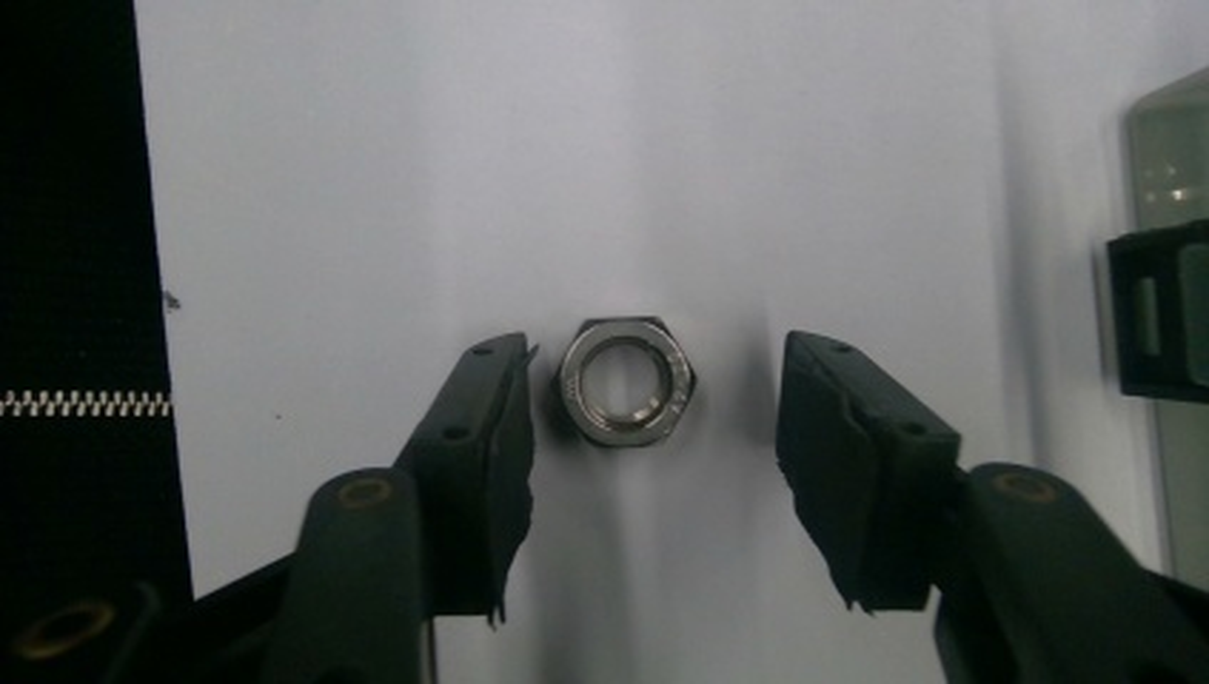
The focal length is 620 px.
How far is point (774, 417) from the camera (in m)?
0.111
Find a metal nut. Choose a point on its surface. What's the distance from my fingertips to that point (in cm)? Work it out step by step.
Where the fingertips would meet: pixel (652, 389), depth: about 11.2 cm
Metal nut: pixel (640, 428), depth: about 9.9 cm
Ahead = object depth - fingertip depth = 9.9 - 11.2 = -1.3 cm
Right of the fingertips: about -0.3 cm
Down from the fingertips: about 0.5 cm
Distance = sqrt(ahead^2 + right^2 + down^2) = sqrt((-1.3)^2 + (-0.3)^2 + 0.5^2) = 1.4 cm
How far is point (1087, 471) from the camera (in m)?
0.113
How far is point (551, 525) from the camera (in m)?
0.111
